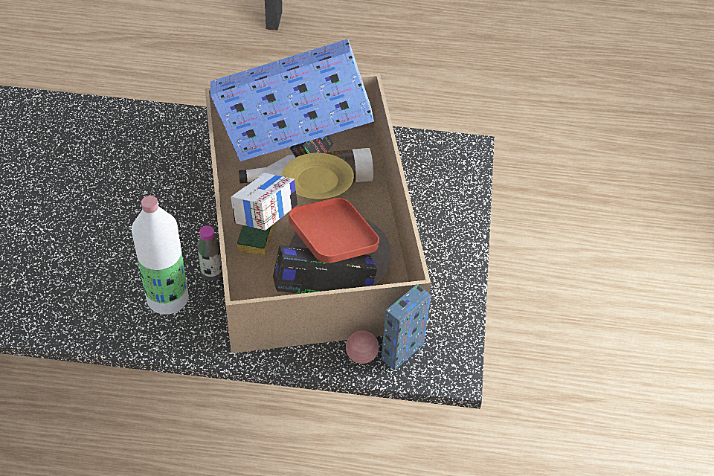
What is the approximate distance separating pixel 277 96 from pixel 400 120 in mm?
1327

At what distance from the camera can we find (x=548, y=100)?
11.886 feet

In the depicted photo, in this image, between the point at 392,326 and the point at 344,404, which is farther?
the point at 344,404

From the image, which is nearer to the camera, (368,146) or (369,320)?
(369,320)

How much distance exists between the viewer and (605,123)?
3.562 meters

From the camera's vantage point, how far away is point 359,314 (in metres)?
2.128

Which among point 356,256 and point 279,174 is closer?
point 356,256

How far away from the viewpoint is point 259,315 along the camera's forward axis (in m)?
2.078

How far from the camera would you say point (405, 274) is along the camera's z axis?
2299 millimetres

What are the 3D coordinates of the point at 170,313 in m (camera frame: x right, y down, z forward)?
(-0.389, 0.157, 2.221)

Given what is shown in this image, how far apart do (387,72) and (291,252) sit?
165.8 centimetres

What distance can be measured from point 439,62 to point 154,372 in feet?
5.002

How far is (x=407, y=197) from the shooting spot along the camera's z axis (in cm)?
221.6

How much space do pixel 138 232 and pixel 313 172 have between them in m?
0.444

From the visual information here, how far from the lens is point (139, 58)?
369.3 cm

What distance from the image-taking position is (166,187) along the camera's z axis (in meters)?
2.437

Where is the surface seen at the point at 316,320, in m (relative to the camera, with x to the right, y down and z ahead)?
(-0.081, 0.164, 2.121)
